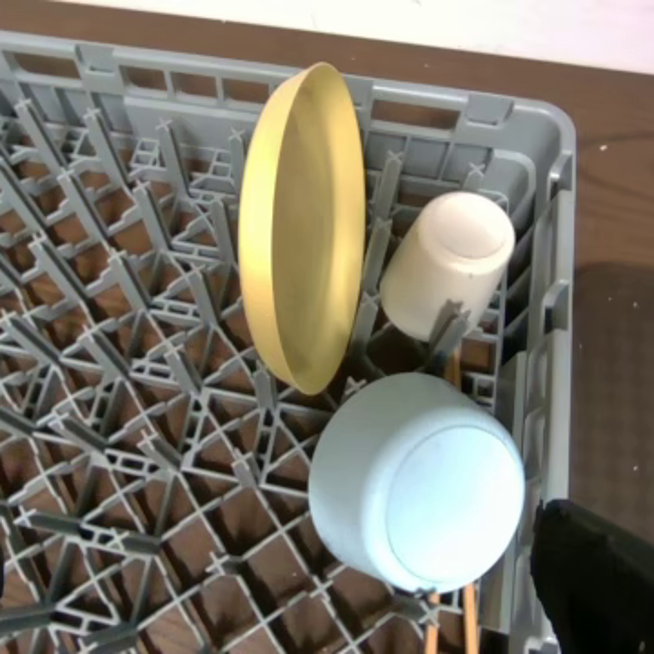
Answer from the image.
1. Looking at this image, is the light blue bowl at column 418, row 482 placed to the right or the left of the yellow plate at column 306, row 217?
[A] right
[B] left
[A]
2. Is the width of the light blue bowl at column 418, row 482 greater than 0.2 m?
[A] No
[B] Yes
[A]
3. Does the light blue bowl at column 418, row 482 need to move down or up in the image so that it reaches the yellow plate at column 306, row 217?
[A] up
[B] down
[A]
